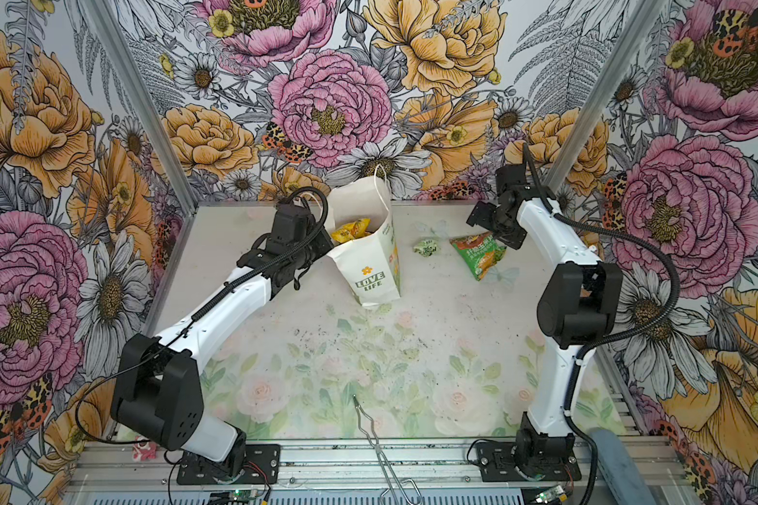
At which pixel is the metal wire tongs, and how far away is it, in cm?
(390, 500), 71.9 cm
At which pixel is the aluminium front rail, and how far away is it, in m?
(400, 480), 0.742 m
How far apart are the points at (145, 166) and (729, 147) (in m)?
1.290
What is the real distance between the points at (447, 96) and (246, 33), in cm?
52.8
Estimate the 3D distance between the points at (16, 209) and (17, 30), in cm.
30.3
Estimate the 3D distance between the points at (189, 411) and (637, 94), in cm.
110.6
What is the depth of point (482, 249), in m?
1.048
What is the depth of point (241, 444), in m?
0.680
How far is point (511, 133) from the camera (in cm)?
108.0
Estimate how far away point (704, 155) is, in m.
0.706
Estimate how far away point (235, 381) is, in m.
0.866
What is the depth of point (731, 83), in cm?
65.6
